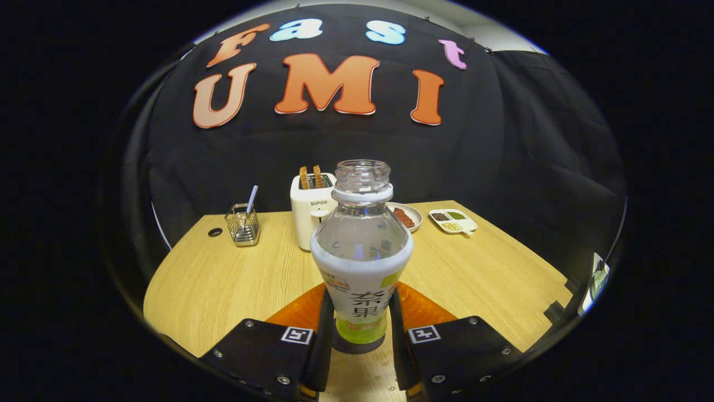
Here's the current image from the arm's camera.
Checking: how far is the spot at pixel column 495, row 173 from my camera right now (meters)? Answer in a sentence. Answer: From the lens, the spot at pixel column 495, row 173 is about 0.88 m away.
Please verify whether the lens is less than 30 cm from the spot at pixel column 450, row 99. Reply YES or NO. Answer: NO
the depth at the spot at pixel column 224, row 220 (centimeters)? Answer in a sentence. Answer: The estimated depth of the spot at pixel column 224, row 220 from the camera is 50 cm.
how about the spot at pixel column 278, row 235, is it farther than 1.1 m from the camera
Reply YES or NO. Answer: NO
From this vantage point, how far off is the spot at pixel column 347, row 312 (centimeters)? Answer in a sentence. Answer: Relative to the camera, the spot at pixel column 347, row 312 sits at a depth of 11 cm.
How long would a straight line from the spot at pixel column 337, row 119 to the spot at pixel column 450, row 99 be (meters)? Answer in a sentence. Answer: A string stretched from the spot at pixel column 337, row 119 to the spot at pixel column 450, row 99 would measure 0.54 m.
